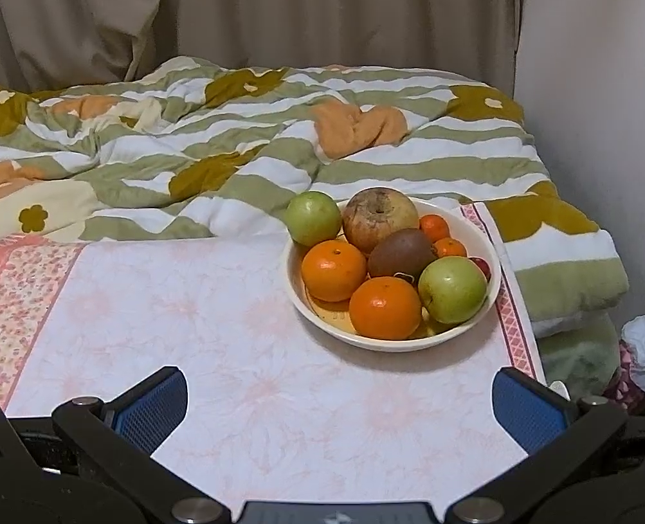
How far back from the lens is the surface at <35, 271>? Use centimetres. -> about 50.0 centimetres
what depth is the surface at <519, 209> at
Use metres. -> about 0.676 metres
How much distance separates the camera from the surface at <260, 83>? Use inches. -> about 52.8 inches
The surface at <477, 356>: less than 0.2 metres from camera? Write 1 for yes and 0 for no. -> 0
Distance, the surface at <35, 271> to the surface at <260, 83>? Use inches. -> about 39.8 inches
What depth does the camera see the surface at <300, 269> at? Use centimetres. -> about 45.8 centimetres
